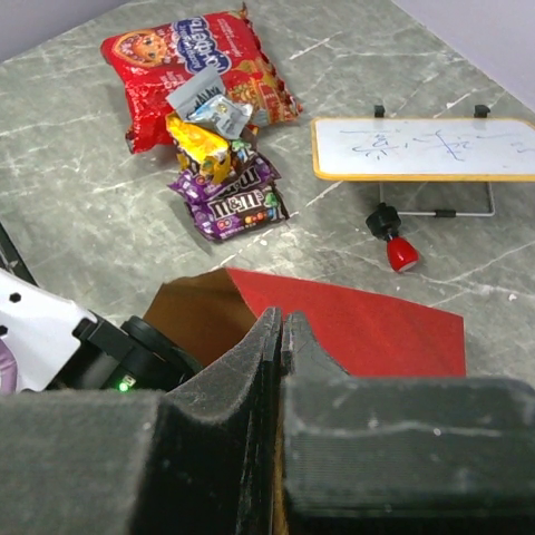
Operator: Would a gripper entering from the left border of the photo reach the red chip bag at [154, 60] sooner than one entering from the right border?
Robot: Yes
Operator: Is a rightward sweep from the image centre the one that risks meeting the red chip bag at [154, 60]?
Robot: No
